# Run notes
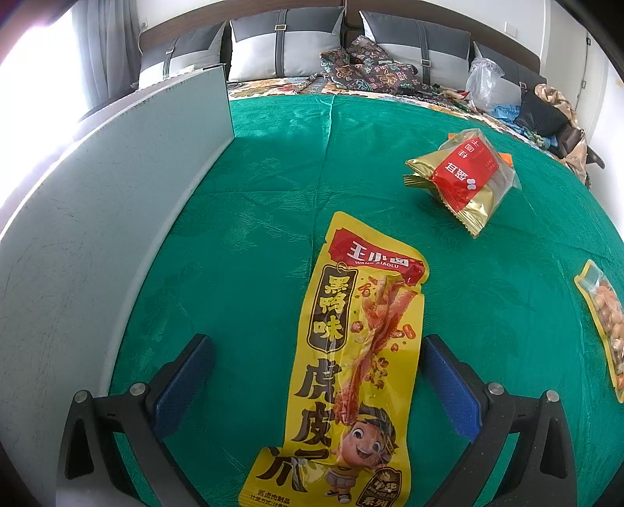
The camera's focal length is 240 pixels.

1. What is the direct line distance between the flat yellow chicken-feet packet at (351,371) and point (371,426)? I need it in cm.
2.5
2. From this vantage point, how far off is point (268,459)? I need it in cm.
7.0
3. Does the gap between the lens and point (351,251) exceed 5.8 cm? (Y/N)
Y
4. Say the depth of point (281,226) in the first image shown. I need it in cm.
16.0
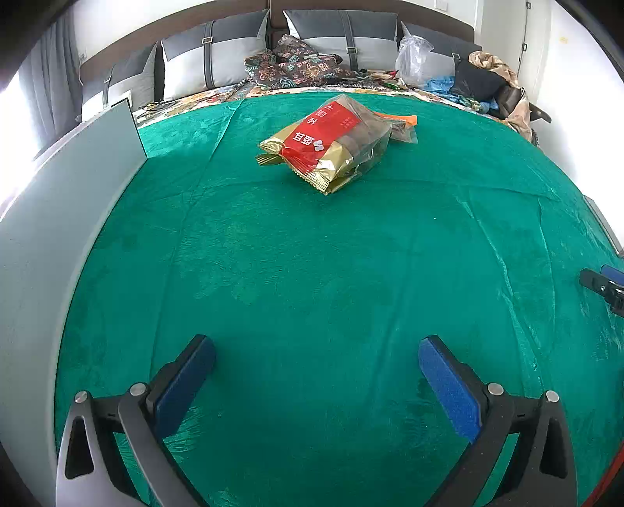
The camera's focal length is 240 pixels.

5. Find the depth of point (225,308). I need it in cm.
12.4
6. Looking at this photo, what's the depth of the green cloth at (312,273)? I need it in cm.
13.8
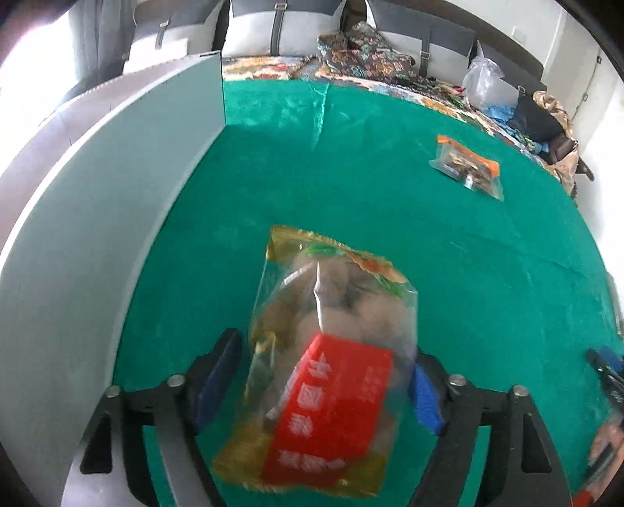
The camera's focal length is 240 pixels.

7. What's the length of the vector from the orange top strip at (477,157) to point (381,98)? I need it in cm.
21.0
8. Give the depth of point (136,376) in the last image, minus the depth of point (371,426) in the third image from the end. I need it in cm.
2.7
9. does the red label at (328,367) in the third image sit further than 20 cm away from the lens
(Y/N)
N
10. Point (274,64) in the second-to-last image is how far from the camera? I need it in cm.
77.6
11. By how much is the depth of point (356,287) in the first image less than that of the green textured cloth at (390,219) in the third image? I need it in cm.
7.3
